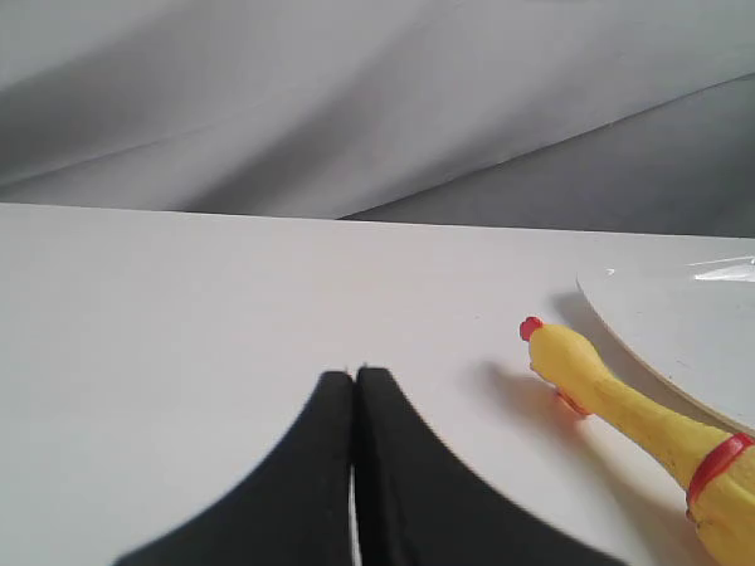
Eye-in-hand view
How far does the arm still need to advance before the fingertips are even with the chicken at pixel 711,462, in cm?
About 13.7 centimeters along the axis.
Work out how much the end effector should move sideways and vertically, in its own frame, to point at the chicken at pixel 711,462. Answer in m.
Move the gripper 0.163 meters to the right and 0.109 meters down.
